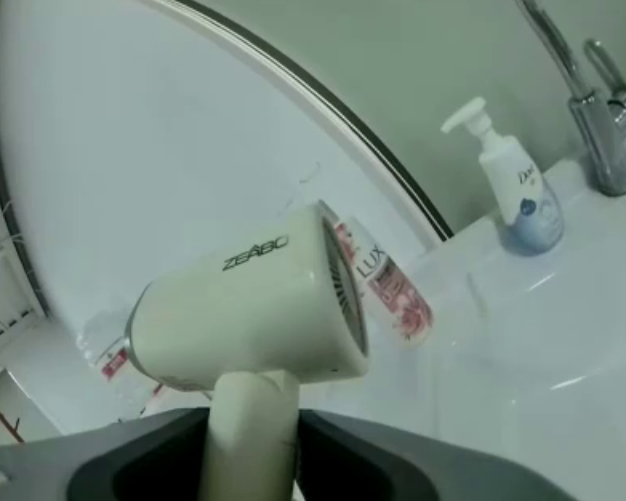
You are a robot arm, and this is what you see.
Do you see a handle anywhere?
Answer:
Yes
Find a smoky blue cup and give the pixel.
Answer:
No smoky blue cup in view, so I can't say.
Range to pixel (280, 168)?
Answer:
Approx. 37.1 cm
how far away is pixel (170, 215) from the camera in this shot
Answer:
Approx. 49.0 cm
